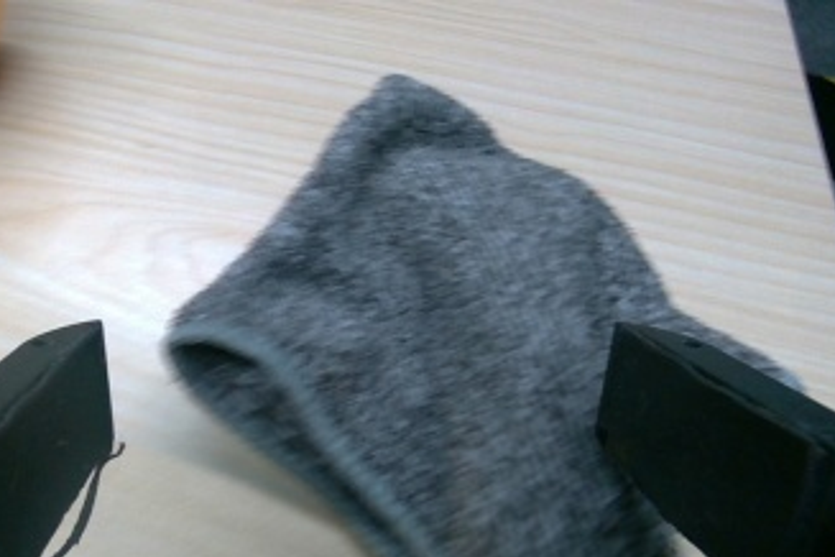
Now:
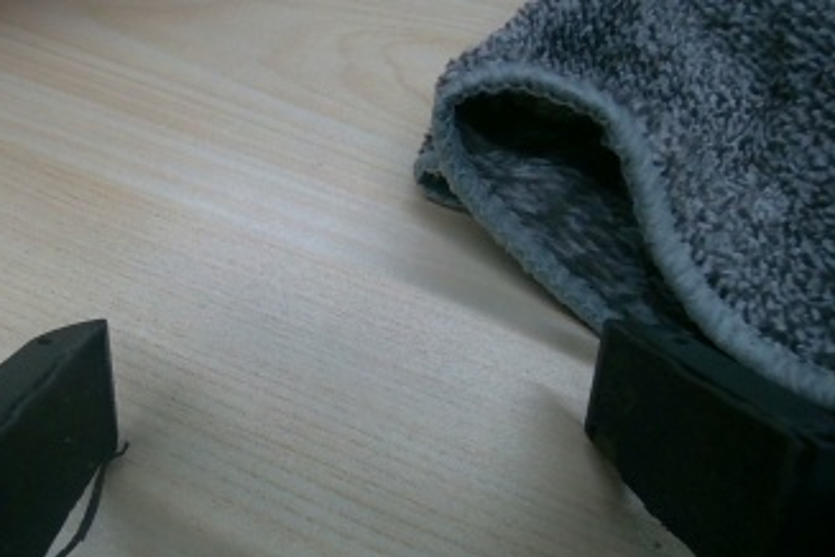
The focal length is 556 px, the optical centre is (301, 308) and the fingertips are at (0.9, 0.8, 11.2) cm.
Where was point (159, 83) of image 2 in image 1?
[1, 288]
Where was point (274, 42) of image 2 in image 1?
[96, 243]
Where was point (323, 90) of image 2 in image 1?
[130, 287]
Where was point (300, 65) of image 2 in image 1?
[114, 264]
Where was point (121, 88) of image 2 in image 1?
out of view
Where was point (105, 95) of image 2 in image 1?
out of view
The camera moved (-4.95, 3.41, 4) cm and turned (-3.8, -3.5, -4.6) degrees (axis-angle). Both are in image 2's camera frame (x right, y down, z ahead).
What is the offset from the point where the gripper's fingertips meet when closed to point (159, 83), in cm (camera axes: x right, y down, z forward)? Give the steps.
Match in image 1: (1, 288)
Lens distortion: small
Without the rotation = (1, 288) rotated by (3.8, 3.5, 4.6) degrees = (46, 230)
Parallax in y = 230 - 83 = 147 px
Pixels from centre = 230 - 308 = -78 px
Depth = (focal length * move down - pixels from centre * move ahead) / parallax = (556 * 3.41 - (-78) * 4) / 147 = (1895.96 - (-312)) / 147 = 2207.96 / 147 = 15.0 cm
Right of the camera = (x - centre x) * depth / focal length = (159 - 301) * 15.0 / 556 = -3.8 cm
Down from the camera = (y - centre y) * depth / focal length = (83 - 308) * 15.0 / 556 = -6.1 cm
From the fingertips = (right, down, depth) - fingertips = (-3.8, -6.1, 15.0) - (0.9, 0.8, 11.2) = (-4.7, -6.9, 3.8) cm
Between the fingers? no
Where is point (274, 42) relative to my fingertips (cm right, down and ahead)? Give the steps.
Match in image 1: (96, 243)
Lens distortion: small
Without the rotation = (96, 243) rotated by (3.8, 3.5, 4.6) degrees = (139, 192)
Parallax in y = 192 - 42 = 150 px
Pixels from centre = 192 - 308 = -116 px
Depth = (focal length * move down - pixels from centre * move ahead) / parallax = (556 * 3.41 - (-116) * 4) / 150 = (1895.96 - (-464)) / 150 = 2359.96 / 150 = 15.7 cm
Right of the camera = (x - centre x) * depth / focal length = (274 - 301) * 15.7 / 556 = -0.8 cm
Down from the camera = (y - centre y) * depth / focal length = (42 - 308) * 15.7 / 556 = -7.5 cm
From the fingertips = (right, down, depth) - fingertips = (-0.8, -7.5, 15.7) - (0.9, 0.8, 11.2) = (-1.7, -8.3, 4.5) cm
Between the fingers? no
